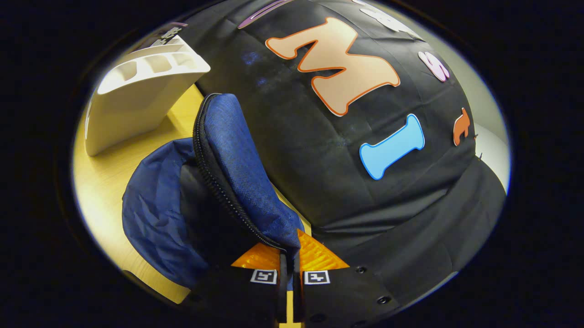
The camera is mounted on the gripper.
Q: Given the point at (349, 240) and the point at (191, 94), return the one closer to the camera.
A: point at (191, 94)
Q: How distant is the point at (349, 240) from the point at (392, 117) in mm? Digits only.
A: 671
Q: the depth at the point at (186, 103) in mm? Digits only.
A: 337
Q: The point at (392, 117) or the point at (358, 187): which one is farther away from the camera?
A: point at (358, 187)
